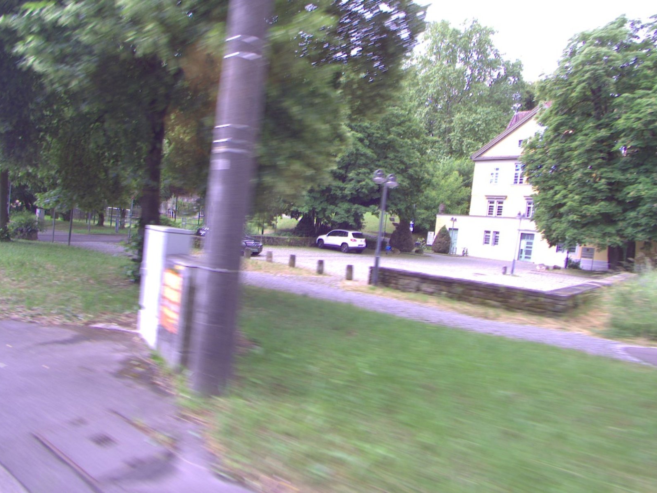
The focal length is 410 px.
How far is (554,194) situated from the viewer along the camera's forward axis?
27291mm

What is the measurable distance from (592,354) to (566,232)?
22.7 meters

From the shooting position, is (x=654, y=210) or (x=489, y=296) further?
(x=654, y=210)

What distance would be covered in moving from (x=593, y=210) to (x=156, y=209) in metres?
25.6

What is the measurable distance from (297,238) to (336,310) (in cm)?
2460

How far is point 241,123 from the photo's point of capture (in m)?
3.34

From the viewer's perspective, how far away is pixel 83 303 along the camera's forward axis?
6.05 m

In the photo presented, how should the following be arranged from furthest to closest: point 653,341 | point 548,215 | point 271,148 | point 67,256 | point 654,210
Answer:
point 548,215
point 654,210
point 67,256
point 653,341
point 271,148

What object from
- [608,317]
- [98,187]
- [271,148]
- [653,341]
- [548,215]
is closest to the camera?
[271,148]

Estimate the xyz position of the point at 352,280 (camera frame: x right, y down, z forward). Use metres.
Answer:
(0.85, 1.19, 14.68)

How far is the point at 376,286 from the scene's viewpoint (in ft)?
43.7

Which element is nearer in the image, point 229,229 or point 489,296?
point 229,229

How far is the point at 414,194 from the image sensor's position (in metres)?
32.3

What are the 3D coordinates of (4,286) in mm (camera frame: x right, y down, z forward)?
(-5742, 683, 7127)

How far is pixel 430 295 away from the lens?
12.3 m

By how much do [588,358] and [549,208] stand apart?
2425 centimetres

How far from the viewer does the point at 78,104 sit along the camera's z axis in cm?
567

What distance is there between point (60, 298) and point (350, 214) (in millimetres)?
24478

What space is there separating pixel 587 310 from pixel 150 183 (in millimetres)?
11399

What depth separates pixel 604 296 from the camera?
38.8ft

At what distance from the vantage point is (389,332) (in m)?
6.30

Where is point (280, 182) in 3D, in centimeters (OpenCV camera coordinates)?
(-57, -73, 483)

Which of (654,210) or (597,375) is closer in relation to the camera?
(597,375)
